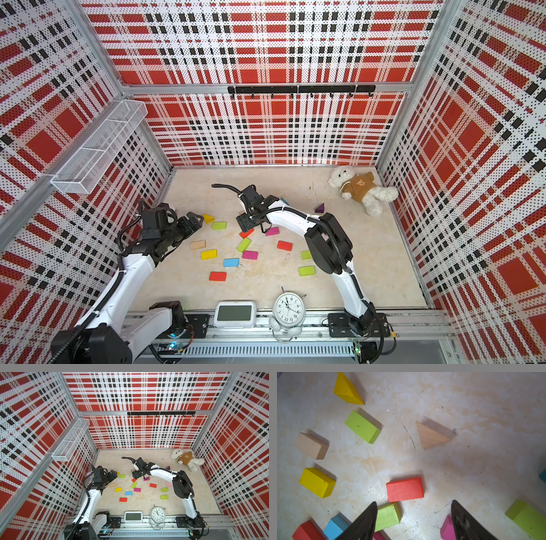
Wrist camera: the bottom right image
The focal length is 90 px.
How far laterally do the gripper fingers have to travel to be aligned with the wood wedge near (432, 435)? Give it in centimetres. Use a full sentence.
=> Taken left-right from the claw, the wood wedge near (432, 435) is located 2.8 cm to the right.
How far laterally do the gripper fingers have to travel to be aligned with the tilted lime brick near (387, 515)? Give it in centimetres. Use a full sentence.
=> Taken left-right from the claw, the tilted lime brick near (387, 515) is located 4.1 cm to the left.
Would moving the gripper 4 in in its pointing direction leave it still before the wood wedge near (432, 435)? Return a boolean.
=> false
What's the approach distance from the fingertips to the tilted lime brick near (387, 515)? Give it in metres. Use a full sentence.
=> Along the gripper's pointing direction, the tilted lime brick near (387, 515) lies ahead of the fingertips by 0.034 m.
